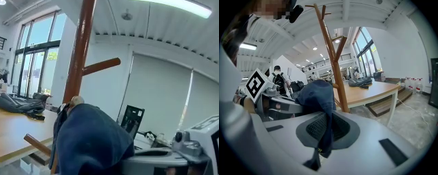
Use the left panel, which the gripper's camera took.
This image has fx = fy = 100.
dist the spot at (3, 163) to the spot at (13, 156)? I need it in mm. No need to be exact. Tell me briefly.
It comes to 45 millimeters.
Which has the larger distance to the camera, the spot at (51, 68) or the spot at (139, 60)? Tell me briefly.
The spot at (51, 68), by depth.
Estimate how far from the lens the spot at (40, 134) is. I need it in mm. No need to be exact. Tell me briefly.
Somewhere near 390 millimeters.
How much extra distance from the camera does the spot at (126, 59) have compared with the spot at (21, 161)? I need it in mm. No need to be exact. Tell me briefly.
Looks like 2372 millimeters.
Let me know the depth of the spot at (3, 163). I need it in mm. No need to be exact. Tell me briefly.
I'd say 146 millimeters.
